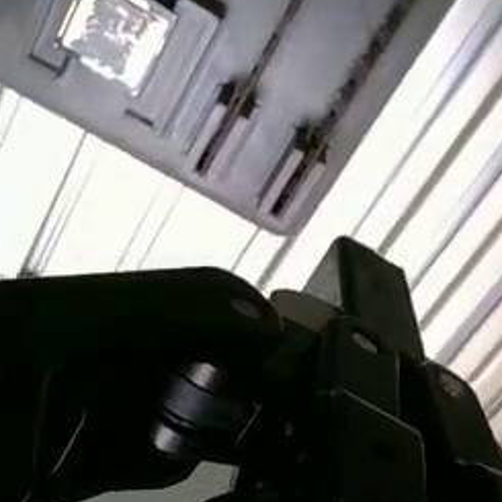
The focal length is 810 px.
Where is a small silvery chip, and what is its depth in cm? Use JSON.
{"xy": [115, 29], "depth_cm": 31.4}
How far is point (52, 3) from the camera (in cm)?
31.2
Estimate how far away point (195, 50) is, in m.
0.319
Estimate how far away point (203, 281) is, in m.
0.113
